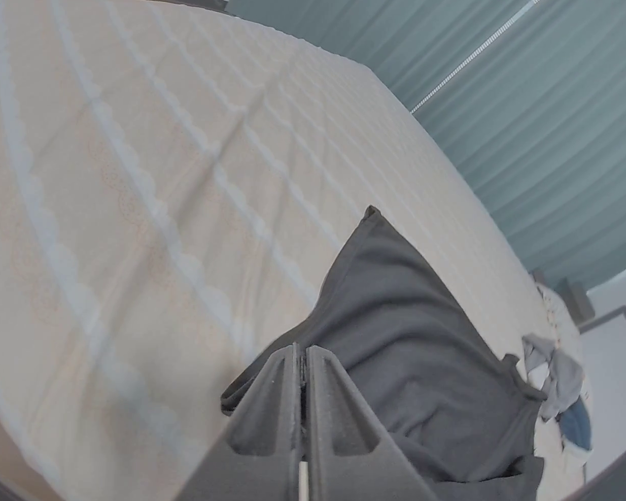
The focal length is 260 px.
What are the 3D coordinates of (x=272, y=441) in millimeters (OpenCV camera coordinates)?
(-9, 46, 56)

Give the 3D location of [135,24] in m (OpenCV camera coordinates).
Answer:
(-0.240, -0.298, 0.229)

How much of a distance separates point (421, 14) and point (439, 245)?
56.21 inches

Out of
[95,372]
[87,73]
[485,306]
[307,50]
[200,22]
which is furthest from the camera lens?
[307,50]

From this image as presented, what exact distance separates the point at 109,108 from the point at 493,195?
1748mm

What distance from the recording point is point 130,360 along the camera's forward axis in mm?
124

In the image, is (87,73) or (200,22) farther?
(200,22)

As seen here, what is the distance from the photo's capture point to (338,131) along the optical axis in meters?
0.432

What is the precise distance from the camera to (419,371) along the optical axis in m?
0.265

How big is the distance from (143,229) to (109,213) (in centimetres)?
2.6

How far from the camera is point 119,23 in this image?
212mm

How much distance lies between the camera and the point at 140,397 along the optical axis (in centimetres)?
11.9

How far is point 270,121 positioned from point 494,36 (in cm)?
150.7

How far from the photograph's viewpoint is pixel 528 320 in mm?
745

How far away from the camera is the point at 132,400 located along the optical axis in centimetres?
11.6

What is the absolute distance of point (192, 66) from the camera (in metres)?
0.266

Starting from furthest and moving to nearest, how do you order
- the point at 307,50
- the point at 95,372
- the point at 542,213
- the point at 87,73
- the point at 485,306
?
1. the point at 542,213
2. the point at 307,50
3. the point at 485,306
4. the point at 87,73
5. the point at 95,372

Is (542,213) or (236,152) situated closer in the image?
(236,152)

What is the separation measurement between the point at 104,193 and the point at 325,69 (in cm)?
68.2

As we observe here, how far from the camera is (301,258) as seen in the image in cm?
24.3

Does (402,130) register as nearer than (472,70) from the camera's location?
Yes

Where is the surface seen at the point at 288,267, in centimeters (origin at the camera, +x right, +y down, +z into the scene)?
(-2.1, 1.5, 22.9)

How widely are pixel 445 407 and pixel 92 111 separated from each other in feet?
1.515
